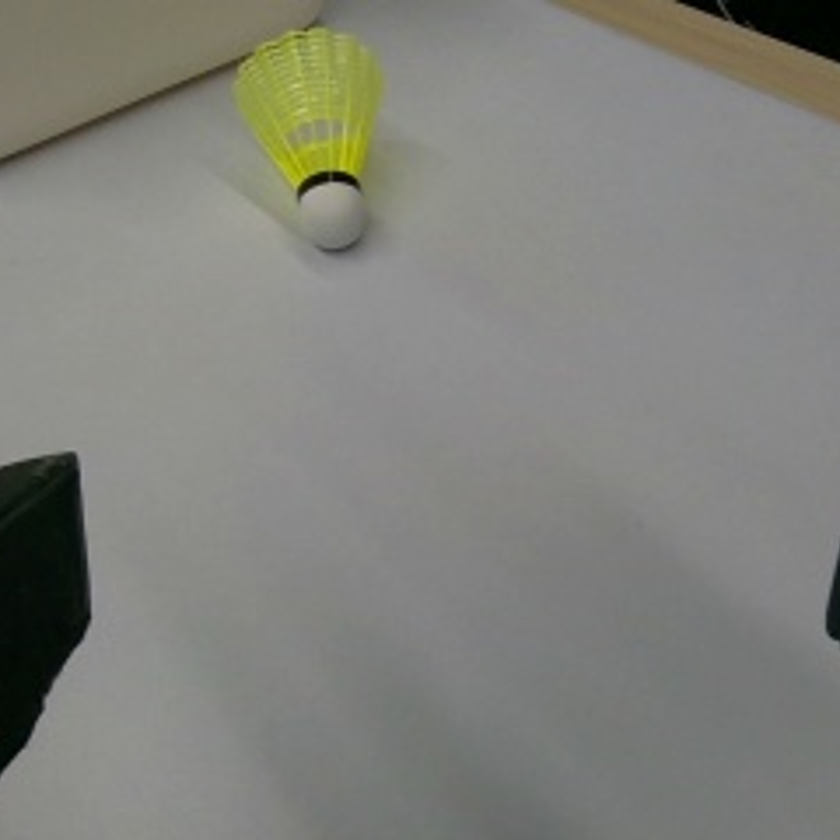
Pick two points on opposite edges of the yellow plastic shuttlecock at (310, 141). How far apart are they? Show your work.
Actual size: about 4.8 cm
Edges: (274, 161), (377, 107)
Size in the image = sqrt((377 - 274)^2 + (161 - 107)^2) = 116 px
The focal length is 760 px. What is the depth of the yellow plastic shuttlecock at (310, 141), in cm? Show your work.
Depth = focal length * actual size / size in the image = 760 * 4.8 / 116 = 31.4 cm
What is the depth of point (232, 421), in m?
0.26
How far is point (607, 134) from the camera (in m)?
0.35
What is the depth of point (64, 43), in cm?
33.3
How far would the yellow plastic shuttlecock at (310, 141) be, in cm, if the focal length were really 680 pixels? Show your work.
Depth = focal length * actual size / size in the image = 680 * 4.8 / 116 = 28.1 cm
